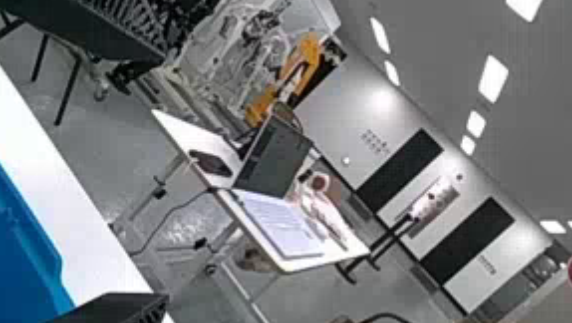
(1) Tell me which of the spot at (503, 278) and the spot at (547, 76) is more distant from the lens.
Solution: the spot at (503, 278)
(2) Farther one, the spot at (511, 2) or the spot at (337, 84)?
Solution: the spot at (337, 84)
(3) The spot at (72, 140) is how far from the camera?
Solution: 237 centimetres
